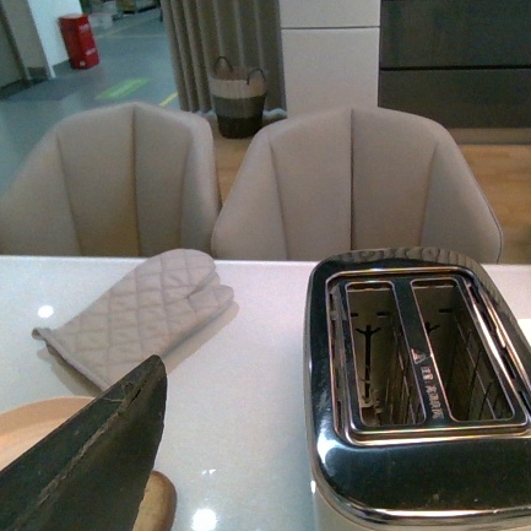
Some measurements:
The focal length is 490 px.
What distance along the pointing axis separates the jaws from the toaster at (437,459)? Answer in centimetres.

10.0 centimetres

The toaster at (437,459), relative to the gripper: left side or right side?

right

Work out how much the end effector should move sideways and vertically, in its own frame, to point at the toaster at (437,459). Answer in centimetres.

right 5.2 centimetres / down 15.2 centimetres

